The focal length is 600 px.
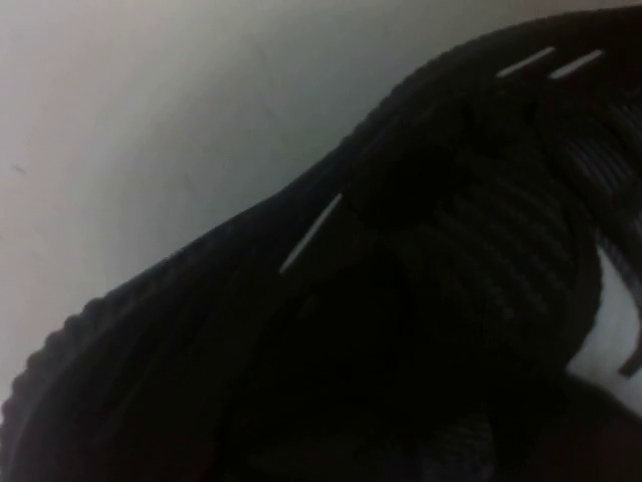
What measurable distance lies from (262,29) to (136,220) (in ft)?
0.292

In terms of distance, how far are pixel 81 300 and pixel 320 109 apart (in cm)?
12.3

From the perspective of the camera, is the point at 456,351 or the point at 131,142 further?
the point at 131,142

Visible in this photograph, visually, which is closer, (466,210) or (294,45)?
(466,210)

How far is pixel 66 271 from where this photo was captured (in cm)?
24.4

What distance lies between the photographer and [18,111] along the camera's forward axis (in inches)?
9.17

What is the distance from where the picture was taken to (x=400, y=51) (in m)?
0.236

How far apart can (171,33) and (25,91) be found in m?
0.060

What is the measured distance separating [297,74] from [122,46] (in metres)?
0.067

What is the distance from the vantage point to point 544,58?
17.0cm

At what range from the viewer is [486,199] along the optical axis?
0.166 metres

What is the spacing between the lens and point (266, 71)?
23.5cm

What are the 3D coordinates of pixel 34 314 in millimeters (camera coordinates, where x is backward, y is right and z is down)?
(-246, -112, 27)

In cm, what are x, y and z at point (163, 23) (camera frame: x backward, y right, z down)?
(-23.0, -5.6, -8.5)

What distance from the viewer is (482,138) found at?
6.62 inches

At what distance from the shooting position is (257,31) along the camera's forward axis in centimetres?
23.2
